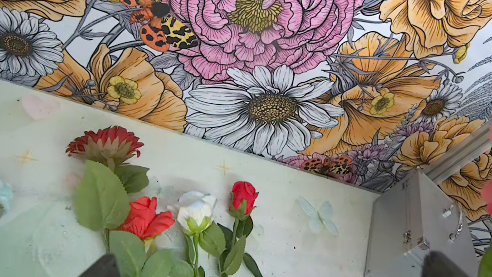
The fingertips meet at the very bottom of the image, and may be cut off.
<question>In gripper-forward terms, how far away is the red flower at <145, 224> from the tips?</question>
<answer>about 24.7 centimeters</answer>
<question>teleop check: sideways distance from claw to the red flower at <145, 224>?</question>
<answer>18.1 centimeters to the left</answer>
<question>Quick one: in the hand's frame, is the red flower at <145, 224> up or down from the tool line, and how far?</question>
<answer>25.3 centimeters down</answer>
